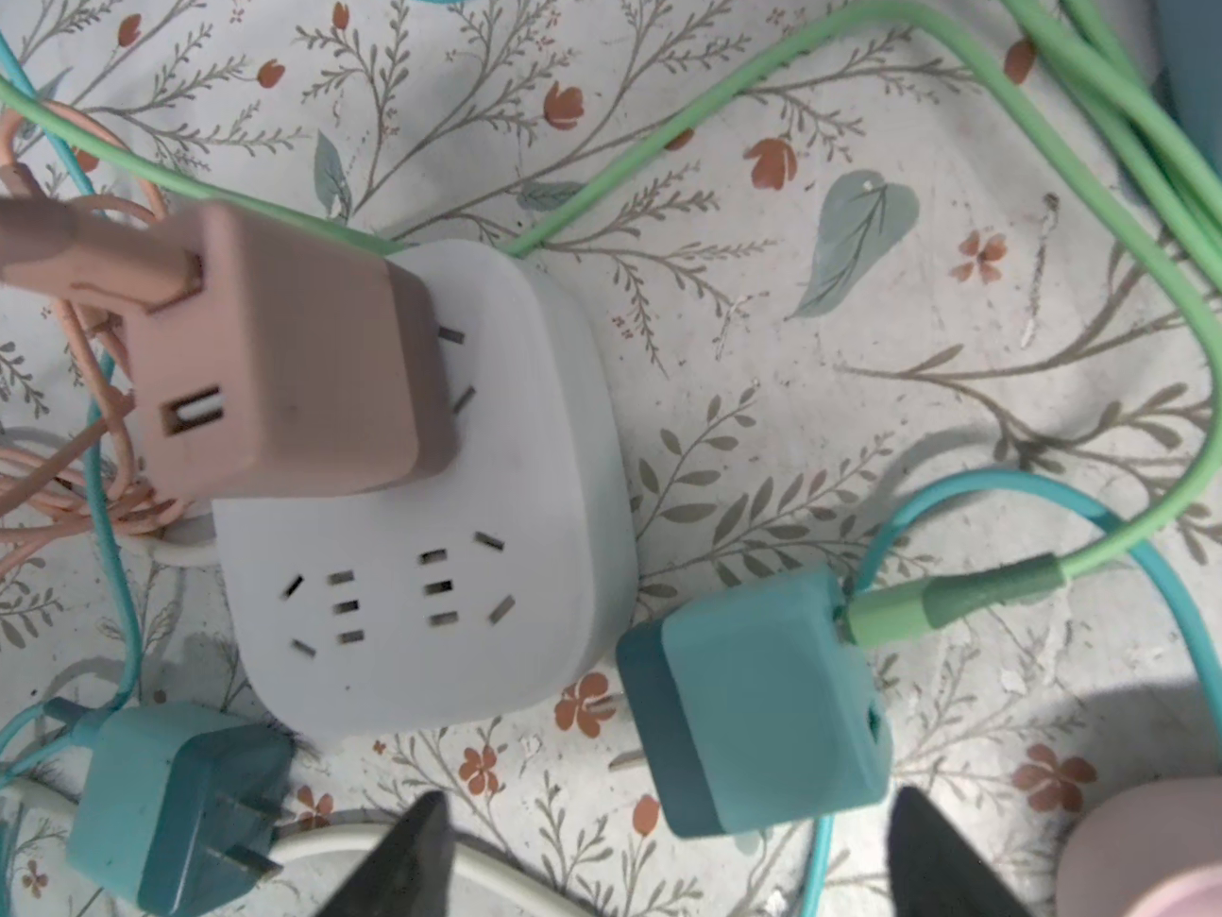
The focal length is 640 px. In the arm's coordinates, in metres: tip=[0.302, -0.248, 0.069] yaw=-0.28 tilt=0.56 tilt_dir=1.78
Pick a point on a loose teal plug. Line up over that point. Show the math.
Loose teal plug: pixel (762, 701)
Spot straight below the gripper: (705, 749)
Error right in the picture: about 0.012 m
Error up in the picture: about 0.010 m
Picture right, in the arm's axes = (cos(yaw), sin(yaw)) = (cos(-0.28), sin(-0.28)) = (0.961, -0.276)
Picture up, in the arm's axes = (-sin(yaw), cos(yaw)) = (0.276, 0.961)
Move = error right * picture right + error up * picture up = 0.012 * (0.961, -0.276) + 0.010 * (0.276, 0.961) = (0.014, 0.006) m
New position = tip + move = (0.302, -0.248) + (0.014, 0.006) = (0.316, -0.242) m
Distance to move = sqrt(0.014^2 + 0.006^2) = 0.015 m
Lined up before the move (within 0.02 m)? 0.015 < 0.02, so yes
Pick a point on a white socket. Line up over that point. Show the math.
White socket: pixel (448, 603)
Spot straight below the gripper: (705, 749)
Error right in the picture: about -0.056 m
Error up in the picture: about 0.024 m
Picture right, in the arm's axes = (cos(yaw), sin(yaw)) = (cos(-0.28), sin(-0.28)) = (0.961, -0.276)
Picture up, in the arm's axes = (-sin(yaw), cos(yaw)) = (0.276, 0.961)
Move = error right * picture right + error up * picture up = -0.056 * (0.961, -0.276) + 0.024 * (0.276, 0.961) = (-0.047, 0.039) m
New position = tip + move = (0.302, -0.248) + (-0.047, 0.039) = (0.255, -0.209) m
Distance to move = sqrt((-0.047)^2 + 0.039^2) = 0.061 m
Lined up before the move (within 0.02 m)? 0.061 >= 0.02, so no
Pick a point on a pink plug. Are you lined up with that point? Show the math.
Pink plug: pixel (271, 367)
Spot straight below the gripper: (705, 749)
Error right in the picture: about -0.056 m
Error up in the picture: about 0.065 m
Picture right, in the arm's axes = (cos(yaw), sin(yaw)) = (cos(-0.28), sin(-0.28)) = (0.961, -0.276)
Picture up, in the arm's axes = (-sin(yaw), cos(yaw)) = (0.276, 0.961)
Move = error right * picture right + error up * picture up = -0.056 * (0.961, -0.276) + 0.065 * (0.276, 0.961) = (-0.036, 0.078) m
New position = tip + move = (0.302, -0.248) + (-0.036, 0.078) = (0.266, -0.170) m
Distance to move = sqrt((-0.036)^2 + 0.078^2) = 0.086 m
Lined up (within 0.02 m)? 0.086 >= 0.02, so no
